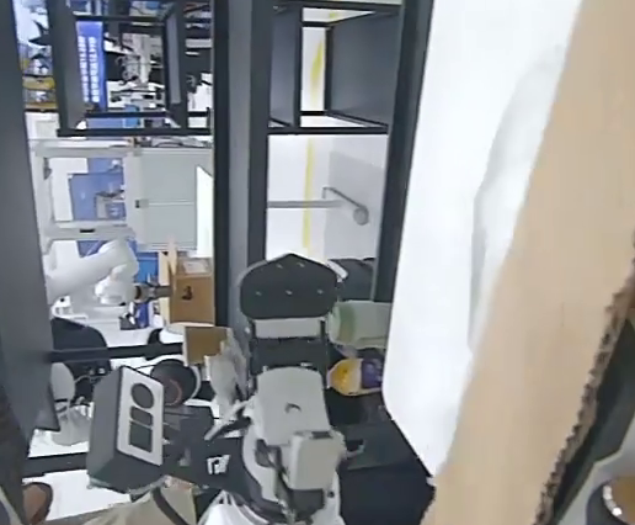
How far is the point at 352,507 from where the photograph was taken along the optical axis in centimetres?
92.1

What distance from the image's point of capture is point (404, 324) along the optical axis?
636 millimetres

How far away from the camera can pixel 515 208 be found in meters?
0.465

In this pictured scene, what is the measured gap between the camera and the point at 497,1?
0.469 m

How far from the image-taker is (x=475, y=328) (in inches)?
20.45

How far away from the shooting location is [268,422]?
1.087ft

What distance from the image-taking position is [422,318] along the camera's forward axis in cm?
60.1

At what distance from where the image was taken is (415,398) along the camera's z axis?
608mm
